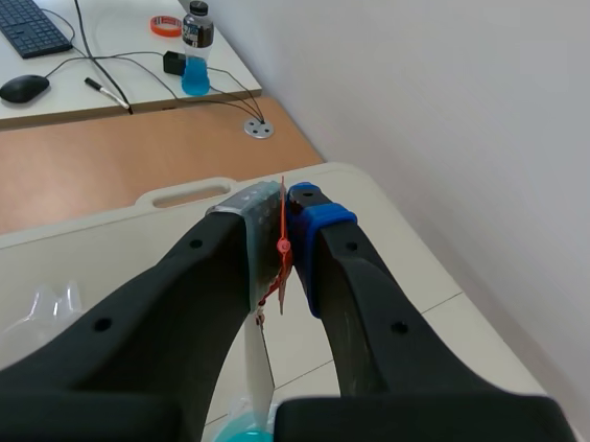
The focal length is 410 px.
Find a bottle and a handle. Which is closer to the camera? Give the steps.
Bottle: at (197, 24), depth: about 89.9 cm
Handle: at (174, 195), depth: about 54.6 cm
Depths: 54.6 < 89.9
Closer to the camera: handle
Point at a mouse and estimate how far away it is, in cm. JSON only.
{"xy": [19, 91], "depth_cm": 85.5}
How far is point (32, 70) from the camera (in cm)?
93.5
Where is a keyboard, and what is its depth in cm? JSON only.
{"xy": [25, 26], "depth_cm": 101.7}
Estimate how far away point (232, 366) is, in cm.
41.2
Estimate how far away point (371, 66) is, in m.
0.800
